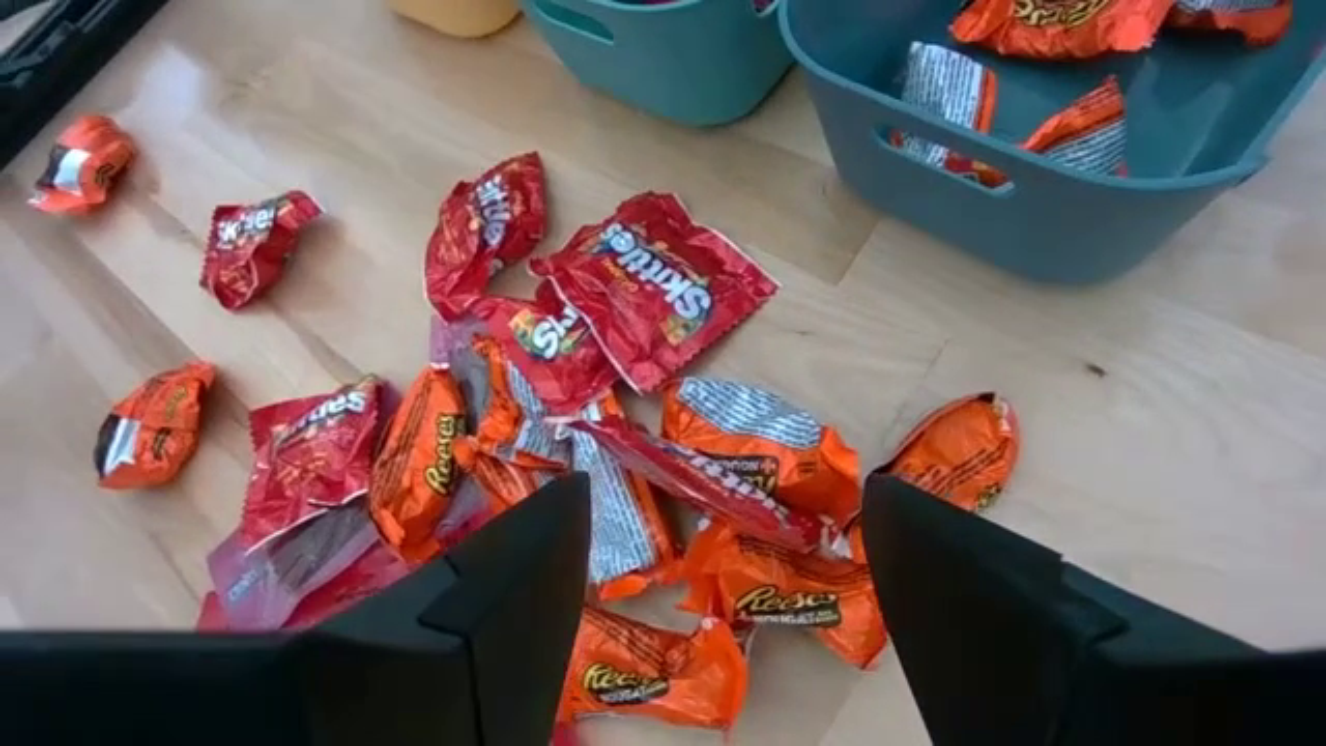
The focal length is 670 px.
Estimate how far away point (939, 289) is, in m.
0.249
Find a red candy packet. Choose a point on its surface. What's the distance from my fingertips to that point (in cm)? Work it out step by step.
Where the fingertips would meet: at (730, 490), depth ≈ 10.9 cm
Red candy packet: at (255, 228), depth ≈ 34.0 cm
Ahead = object depth - fingertip depth = 34.0 - 10.9 = 23.1 cm
Right of the fingertips ≈ -22.0 cm
Down from the fingertips ≈ -9.3 cm
Straight-line distance = √(ahead² + right² + down²) = √(23.1² + (-22.0)² + (-9.3)²) = 33.2 cm
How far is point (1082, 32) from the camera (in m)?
0.248
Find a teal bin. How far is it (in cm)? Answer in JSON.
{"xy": [688, 59], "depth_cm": 25.7}
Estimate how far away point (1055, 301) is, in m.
0.235
